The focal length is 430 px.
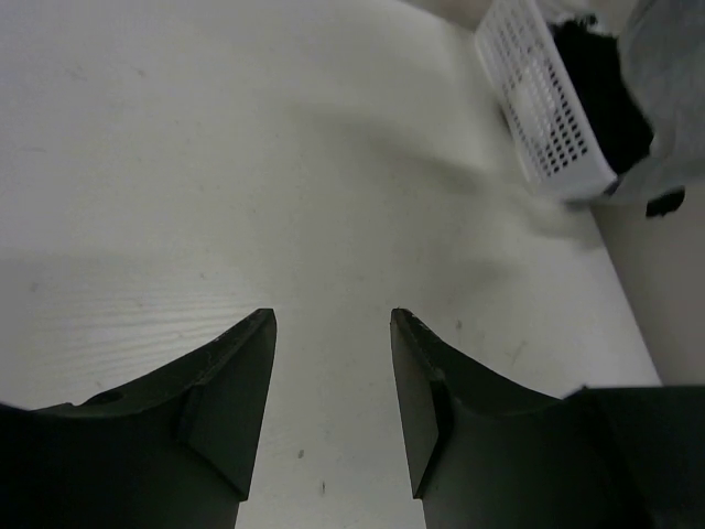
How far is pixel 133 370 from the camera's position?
0.25m

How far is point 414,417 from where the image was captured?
9.8 centimetres

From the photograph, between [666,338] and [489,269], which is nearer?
[489,269]

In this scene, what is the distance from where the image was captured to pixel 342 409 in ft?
1.02

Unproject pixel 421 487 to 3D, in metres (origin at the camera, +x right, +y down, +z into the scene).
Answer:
(0.017, 0.047, 0.092)

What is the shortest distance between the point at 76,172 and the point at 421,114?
364 mm

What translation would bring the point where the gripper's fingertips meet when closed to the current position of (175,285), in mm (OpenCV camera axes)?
(-104, -7, 127)

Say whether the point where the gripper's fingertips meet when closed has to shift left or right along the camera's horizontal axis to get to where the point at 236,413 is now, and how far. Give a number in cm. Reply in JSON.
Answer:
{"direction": "left", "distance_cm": 2.1}

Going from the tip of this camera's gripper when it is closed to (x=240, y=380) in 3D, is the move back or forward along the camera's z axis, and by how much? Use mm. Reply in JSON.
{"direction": "back", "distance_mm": 44}

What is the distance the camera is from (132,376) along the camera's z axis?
0.808 ft

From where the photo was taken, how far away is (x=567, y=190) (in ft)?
1.75

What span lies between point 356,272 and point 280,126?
143mm

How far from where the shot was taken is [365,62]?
1.541 ft

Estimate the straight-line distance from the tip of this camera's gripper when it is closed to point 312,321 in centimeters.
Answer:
17.6

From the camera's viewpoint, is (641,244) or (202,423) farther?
(641,244)

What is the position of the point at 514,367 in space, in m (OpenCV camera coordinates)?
(0.174, 0.099, 0.436)

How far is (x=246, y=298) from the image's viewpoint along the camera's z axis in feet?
0.99

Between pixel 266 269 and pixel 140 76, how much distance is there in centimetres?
16.9

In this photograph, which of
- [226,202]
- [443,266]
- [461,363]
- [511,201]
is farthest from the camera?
[511,201]

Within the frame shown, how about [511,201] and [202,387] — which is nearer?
[202,387]

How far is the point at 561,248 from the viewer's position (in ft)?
1.87

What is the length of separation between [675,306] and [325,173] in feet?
1.88

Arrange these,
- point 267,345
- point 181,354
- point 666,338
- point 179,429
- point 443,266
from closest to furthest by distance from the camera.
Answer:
point 179,429 → point 267,345 → point 181,354 → point 443,266 → point 666,338

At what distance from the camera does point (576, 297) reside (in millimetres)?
551

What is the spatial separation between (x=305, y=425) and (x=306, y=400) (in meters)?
0.02

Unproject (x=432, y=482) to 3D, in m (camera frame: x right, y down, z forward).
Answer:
(0.016, 0.040, 0.080)

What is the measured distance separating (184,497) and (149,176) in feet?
0.87
